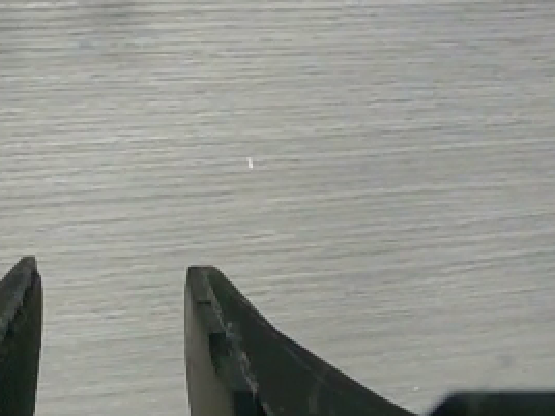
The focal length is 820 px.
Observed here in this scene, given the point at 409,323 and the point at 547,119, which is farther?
the point at 409,323

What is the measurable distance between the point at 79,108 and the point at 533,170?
14.0 cm

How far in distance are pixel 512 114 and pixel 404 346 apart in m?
0.102

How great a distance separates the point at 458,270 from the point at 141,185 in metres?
0.119

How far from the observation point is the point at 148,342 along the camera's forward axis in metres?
0.265

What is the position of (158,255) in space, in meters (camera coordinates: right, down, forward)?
(-0.035, 0.014, 0.239)

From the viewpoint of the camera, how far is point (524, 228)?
279 millimetres

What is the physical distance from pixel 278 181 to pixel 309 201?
1.4 centimetres

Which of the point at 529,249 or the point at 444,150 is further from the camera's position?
the point at 529,249

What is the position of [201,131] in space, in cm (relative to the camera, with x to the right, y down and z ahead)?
(-2.0, -2.0, 21.3)

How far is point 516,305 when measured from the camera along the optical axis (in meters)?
0.308

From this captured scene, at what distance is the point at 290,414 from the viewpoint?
8.5cm

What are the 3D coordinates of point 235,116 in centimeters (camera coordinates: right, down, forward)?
(-1.1, -2.4, 21.3)

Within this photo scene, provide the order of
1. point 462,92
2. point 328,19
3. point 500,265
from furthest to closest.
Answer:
1. point 500,265
2. point 462,92
3. point 328,19

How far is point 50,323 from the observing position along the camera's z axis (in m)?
0.246

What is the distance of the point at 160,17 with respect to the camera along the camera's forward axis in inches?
7.35

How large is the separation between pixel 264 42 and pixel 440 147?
0.069 meters

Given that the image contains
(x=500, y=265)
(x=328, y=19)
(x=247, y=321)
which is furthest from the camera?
(x=500, y=265)

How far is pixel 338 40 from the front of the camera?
0.678 ft

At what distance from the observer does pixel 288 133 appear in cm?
22.2

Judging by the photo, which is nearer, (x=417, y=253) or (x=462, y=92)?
(x=462, y=92)

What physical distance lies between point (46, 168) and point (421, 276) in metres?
0.134

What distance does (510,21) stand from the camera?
0.719 ft
